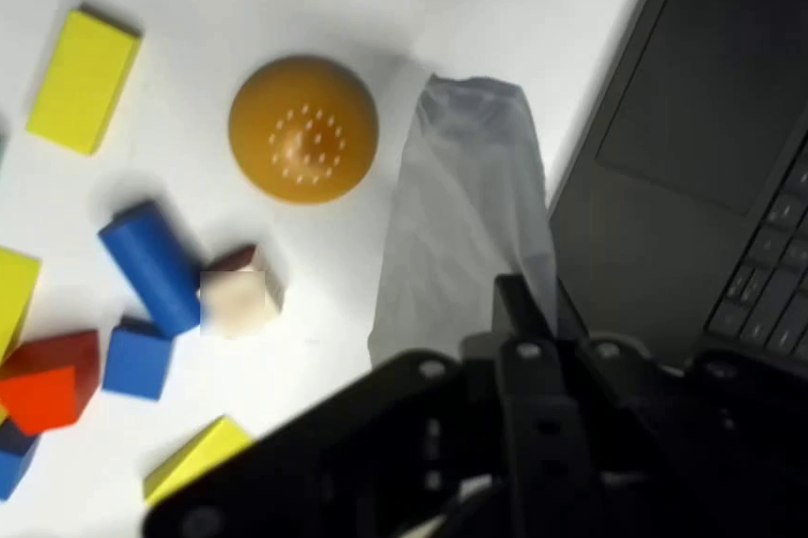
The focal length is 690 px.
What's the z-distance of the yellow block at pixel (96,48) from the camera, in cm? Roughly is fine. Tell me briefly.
The z-distance from the camera to the yellow block at pixel (96,48) is 29 cm.
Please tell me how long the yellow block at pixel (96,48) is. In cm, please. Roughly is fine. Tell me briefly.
The physical length of the yellow block at pixel (96,48) comes to roughly 6 cm.
